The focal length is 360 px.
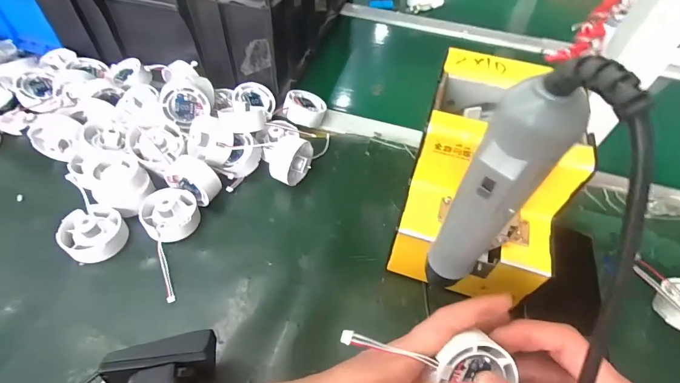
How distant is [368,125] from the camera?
0.501 meters

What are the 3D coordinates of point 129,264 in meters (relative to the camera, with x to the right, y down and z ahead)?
(-0.215, 0.075, 0.365)

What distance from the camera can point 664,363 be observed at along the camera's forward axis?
1.091 ft

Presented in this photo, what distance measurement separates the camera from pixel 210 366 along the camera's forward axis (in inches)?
10.61

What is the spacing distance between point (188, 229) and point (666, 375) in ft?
1.563

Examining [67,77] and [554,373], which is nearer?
[554,373]

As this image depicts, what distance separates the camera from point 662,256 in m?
0.380

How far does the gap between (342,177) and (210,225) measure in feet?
0.523

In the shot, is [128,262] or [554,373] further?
[128,262]

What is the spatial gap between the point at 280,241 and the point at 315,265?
4.9 centimetres

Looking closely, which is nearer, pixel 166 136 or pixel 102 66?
pixel 166 136

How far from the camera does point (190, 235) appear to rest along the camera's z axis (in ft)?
1.221

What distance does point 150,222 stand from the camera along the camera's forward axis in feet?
1.200

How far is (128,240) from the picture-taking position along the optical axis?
37.7 cm

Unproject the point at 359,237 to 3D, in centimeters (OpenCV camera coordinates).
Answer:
(2.1, 4.9, 37.5)

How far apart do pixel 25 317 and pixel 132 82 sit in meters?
0.306

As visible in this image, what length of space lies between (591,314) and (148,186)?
472 millimetres

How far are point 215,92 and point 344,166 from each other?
0.650 feet

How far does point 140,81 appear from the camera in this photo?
0.484 m

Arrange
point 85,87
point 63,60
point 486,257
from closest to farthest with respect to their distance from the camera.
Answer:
point 486,257 < point 85,87 < point 63,60

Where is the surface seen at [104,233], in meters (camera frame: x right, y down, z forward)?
(-0.236, 0.042, 0.357)

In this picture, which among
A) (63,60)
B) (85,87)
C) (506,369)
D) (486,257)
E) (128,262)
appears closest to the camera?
(506,369)

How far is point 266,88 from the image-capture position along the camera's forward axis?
0.485 metres
